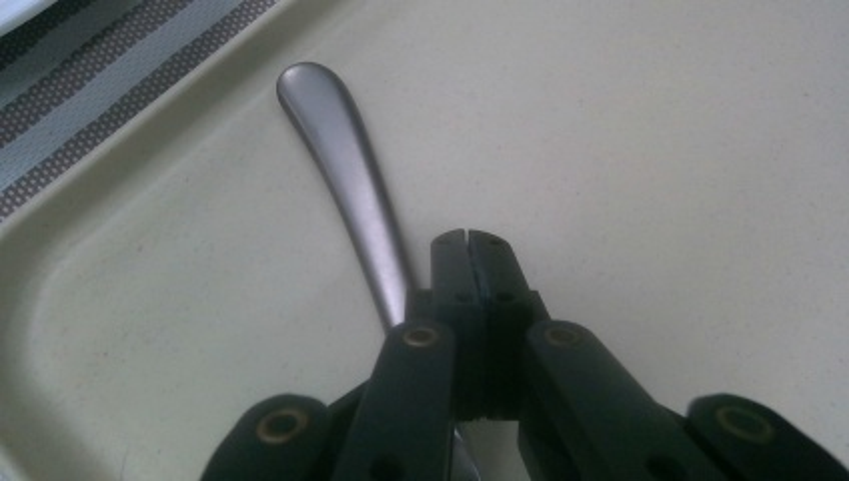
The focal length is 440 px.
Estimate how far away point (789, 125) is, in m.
0.133
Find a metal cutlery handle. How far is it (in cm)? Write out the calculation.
Location: (345, 171)
Endpoints: (334, 200), (382, 178)
Apparent size = sqrt((382 - 334)**2 + (200 - 178)**2) = 53 px
Real size ~ 1.4 cm
Depth = focal length * real size / apparent size = 440 * 1.4 / 53 = 11.6 cm
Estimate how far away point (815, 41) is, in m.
0.142
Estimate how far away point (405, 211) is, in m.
0.120
